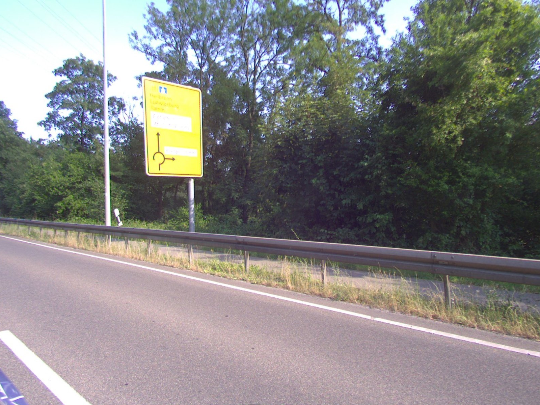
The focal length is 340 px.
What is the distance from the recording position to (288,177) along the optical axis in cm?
1176

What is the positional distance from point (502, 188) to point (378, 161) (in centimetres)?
262

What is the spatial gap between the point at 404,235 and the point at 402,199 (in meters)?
1.63

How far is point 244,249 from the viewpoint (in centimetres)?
721

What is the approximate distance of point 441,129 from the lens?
7627 millimetres

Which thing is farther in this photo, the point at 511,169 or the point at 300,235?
the point at 300,235

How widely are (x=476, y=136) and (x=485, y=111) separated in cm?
60

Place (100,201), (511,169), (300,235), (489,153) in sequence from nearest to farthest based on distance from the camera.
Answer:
1. (489,153)
2. (511,169)
3. (300,235)
4. (100,201)

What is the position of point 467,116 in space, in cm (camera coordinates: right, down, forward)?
(401, -169, 702)

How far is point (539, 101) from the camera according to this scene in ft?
23.6

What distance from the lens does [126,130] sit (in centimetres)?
3275

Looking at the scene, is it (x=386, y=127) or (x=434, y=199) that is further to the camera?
(x=386, y=127)

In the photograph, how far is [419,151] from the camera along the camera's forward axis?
8563mm

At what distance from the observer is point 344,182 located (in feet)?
32.0

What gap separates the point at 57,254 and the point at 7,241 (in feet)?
20.1

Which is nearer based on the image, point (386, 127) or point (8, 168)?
point (386, 127)

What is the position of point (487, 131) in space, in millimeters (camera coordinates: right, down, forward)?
(4915, -1559, 7850)

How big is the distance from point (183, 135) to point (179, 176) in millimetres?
1508

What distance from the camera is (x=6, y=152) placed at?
137 ft

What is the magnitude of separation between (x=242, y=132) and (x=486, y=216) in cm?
1575

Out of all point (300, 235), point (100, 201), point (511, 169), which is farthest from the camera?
point (100, 201)

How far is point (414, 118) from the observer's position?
8.82m

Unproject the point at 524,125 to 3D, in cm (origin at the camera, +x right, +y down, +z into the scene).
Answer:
(567, -168, 776)
